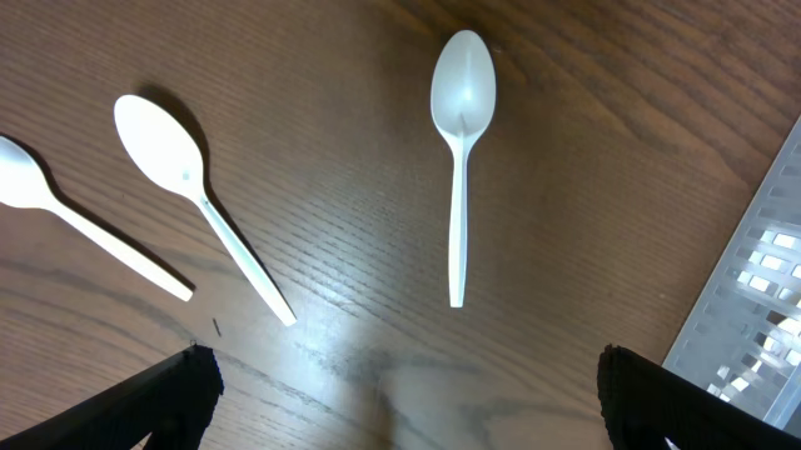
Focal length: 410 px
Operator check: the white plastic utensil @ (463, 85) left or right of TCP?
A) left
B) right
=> B)
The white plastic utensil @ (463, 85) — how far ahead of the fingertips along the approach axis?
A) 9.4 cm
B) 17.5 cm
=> B)
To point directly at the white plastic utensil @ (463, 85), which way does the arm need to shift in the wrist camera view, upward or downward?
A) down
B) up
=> B)
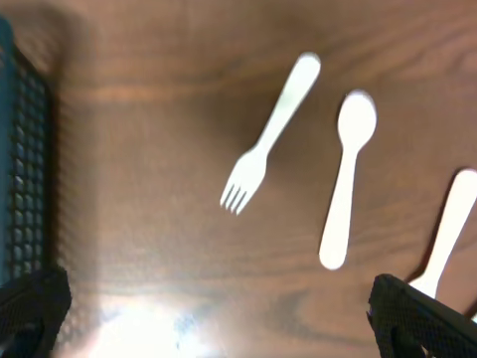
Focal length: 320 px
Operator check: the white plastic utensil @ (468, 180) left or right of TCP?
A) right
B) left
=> A)
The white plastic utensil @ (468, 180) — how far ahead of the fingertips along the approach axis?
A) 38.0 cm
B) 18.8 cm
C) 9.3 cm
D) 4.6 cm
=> B)
